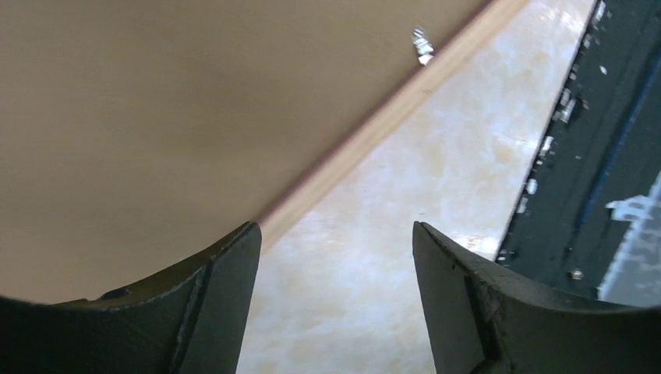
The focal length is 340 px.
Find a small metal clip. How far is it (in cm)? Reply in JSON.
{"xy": [421, 42], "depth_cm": 20.5}
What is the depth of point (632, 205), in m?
0.28
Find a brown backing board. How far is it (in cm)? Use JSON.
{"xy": [178, 103], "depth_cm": 19.4}
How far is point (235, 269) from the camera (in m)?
0.11
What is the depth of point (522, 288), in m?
0.08
